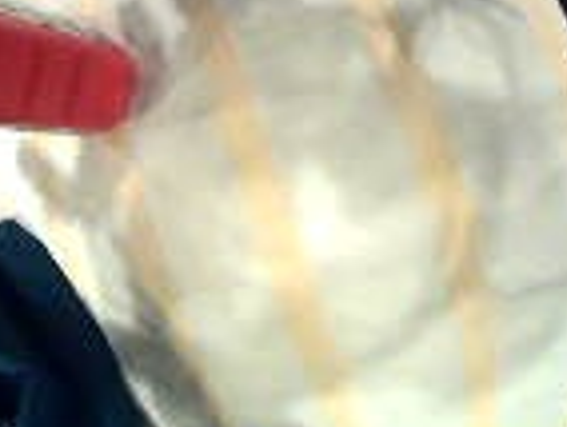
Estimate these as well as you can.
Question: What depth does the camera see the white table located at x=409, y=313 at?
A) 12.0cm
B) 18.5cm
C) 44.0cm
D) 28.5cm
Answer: A

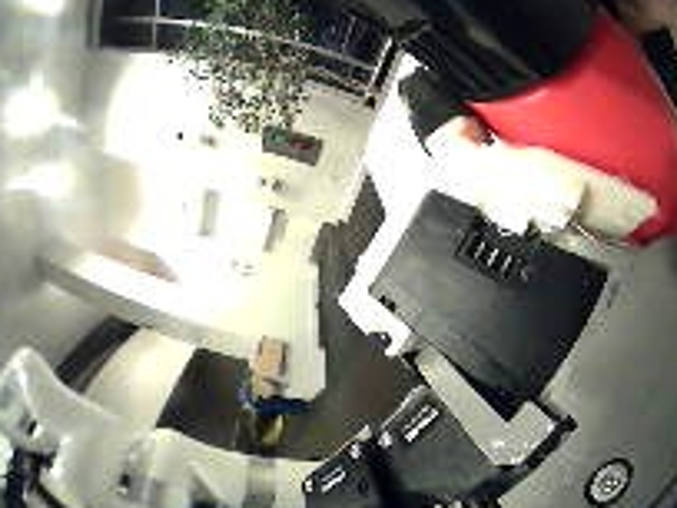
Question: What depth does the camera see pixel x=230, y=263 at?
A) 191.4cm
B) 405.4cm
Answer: B

